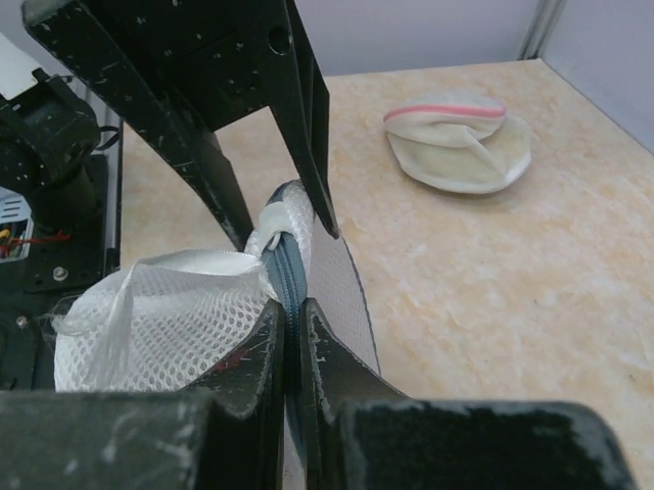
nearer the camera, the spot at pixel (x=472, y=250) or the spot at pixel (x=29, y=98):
The spot at pixel (x=29, y=98)
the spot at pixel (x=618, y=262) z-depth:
49.3 centimeters
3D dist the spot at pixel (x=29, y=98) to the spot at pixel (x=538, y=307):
49.9 centimeters
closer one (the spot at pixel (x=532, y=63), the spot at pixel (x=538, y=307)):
The spot at pixel (x=538, y=307)
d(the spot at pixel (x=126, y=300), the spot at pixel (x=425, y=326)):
32.0 centimeters
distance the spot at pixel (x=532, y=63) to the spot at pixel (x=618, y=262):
44.9 centimeters
